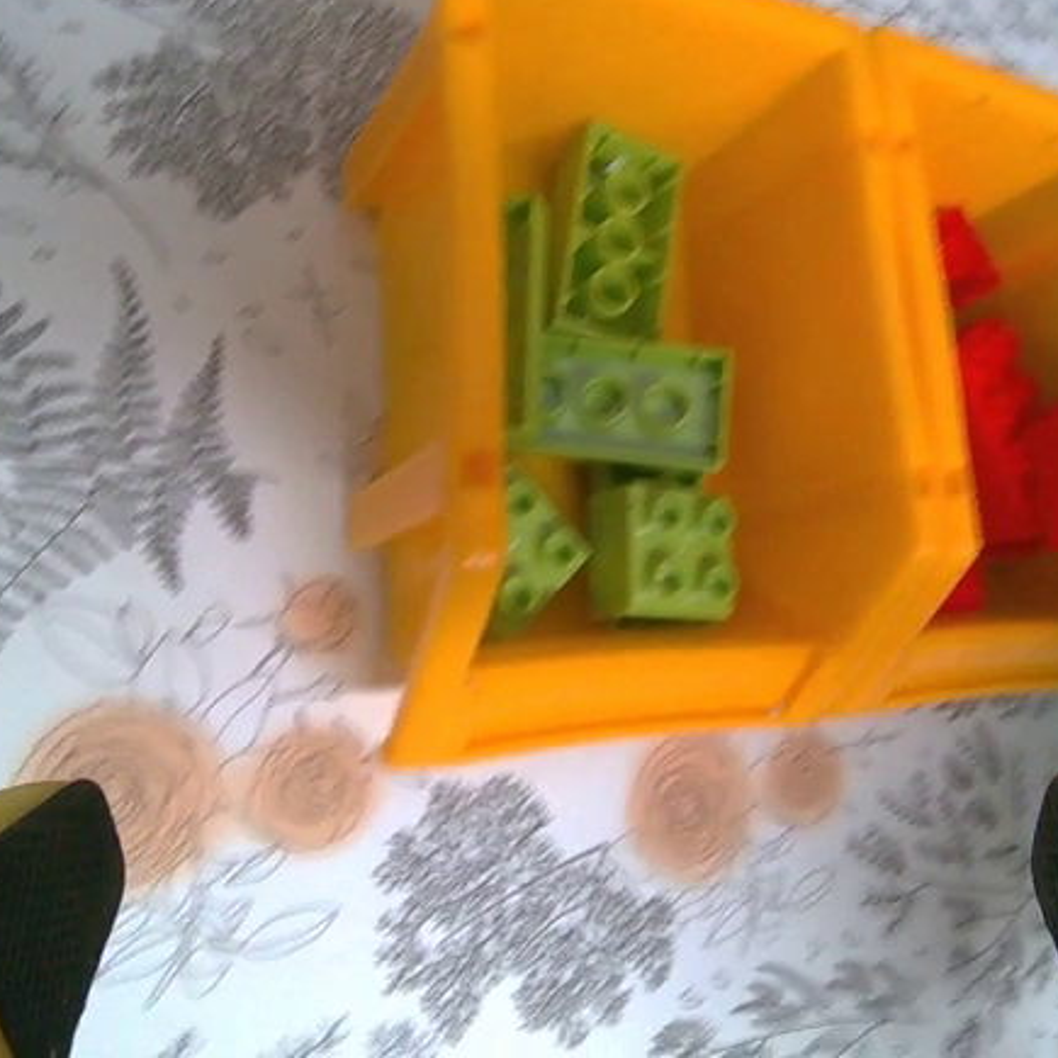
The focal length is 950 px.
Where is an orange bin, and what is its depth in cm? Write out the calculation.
Position in the image: (560, 25)
Endpoints: (385, 333), (933, 270)
Size in pixels = √((933 - 385)² + (333 - 270)²) = 552 px
Physical size ≈ 13.8 cm
Depth = focal length × physical size / size in pixels = 950 × 13.8 / 552 = 23.8 cm
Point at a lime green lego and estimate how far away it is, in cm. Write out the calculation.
Position in the image: (662, 565)
Endpoints: (594, 550), (730, 550)
Size in pixels = 730 - 594 = 136 px
Physical size ≈ 3.5 cm
Depth = focal length × physical size / size in pixels = 950 × 3.5 / 136 = 24.4 cm
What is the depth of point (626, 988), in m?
0.245
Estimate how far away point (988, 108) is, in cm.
27.1
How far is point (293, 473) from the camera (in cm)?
23.2
